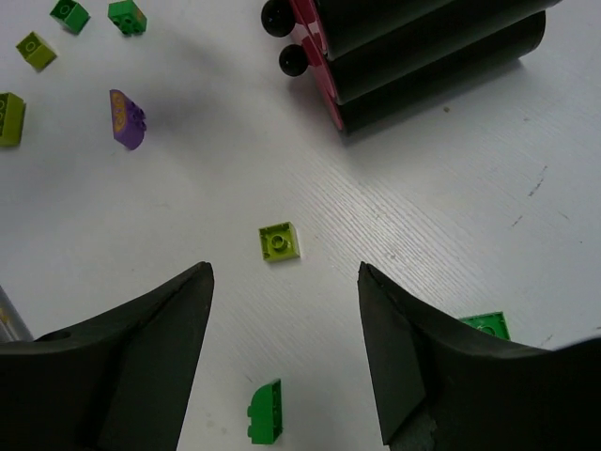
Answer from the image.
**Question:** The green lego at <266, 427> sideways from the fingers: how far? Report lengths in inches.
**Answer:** left: 0.9 inches

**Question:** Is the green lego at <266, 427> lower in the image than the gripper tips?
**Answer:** yes

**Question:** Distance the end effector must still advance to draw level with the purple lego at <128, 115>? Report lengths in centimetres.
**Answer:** 27.5 centimetres

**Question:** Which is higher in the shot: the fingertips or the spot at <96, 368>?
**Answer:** the fingertips

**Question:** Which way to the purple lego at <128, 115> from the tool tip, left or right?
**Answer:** left

